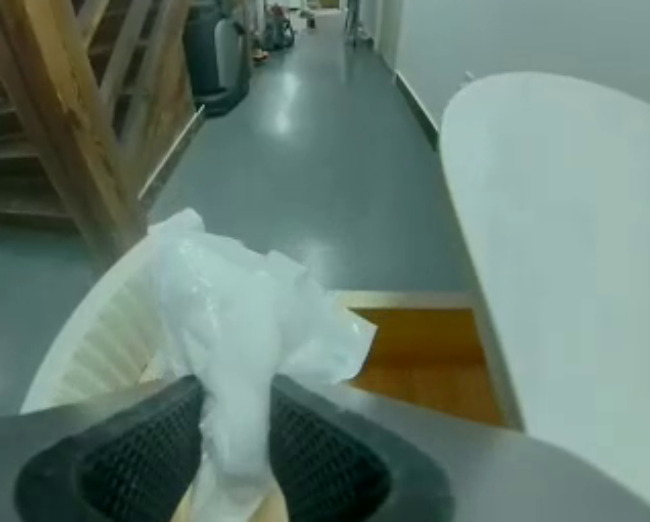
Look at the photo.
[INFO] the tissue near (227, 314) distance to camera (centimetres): 9.9
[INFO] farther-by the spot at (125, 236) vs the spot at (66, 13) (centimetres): 40.2
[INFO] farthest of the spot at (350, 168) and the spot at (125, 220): spot at (350, 168)
